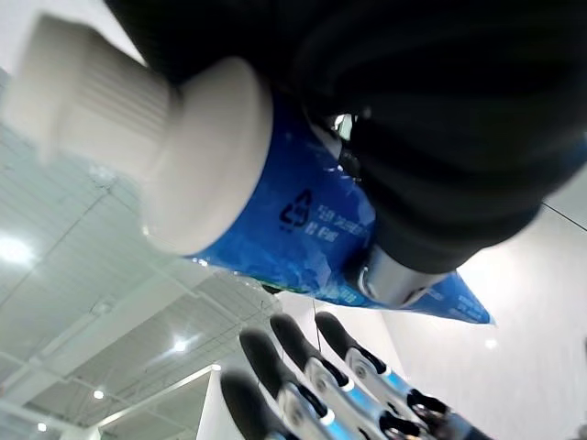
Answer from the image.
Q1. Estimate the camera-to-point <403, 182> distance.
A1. 6.3 cm

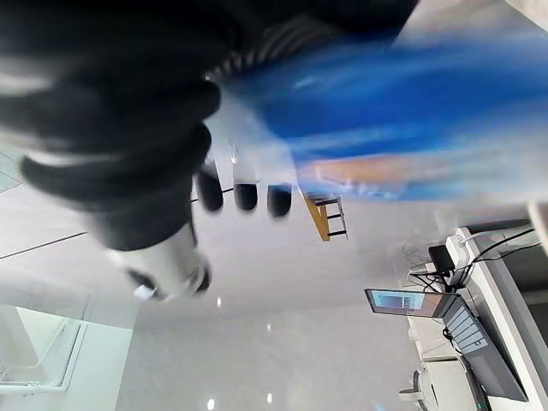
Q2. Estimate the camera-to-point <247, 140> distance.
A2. 15.0 cm

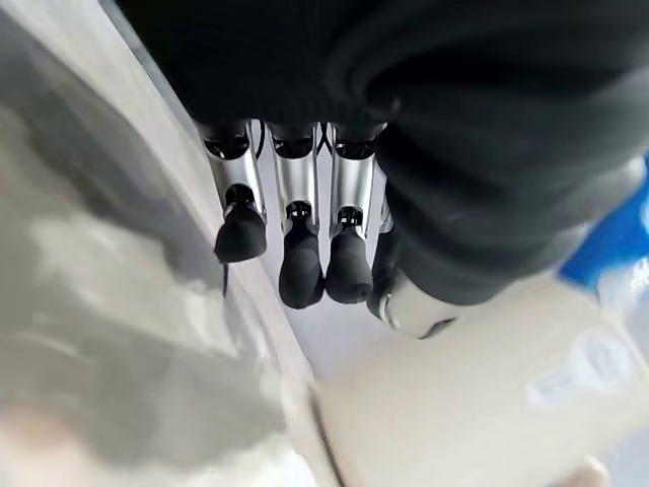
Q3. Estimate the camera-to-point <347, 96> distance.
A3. 6.2 cm

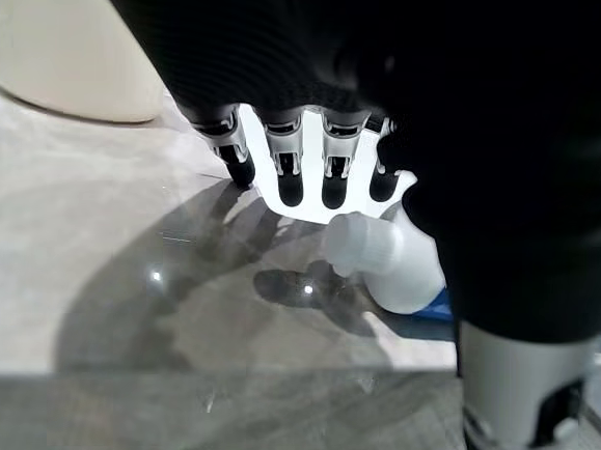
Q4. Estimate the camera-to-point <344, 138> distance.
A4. 15.0 cm

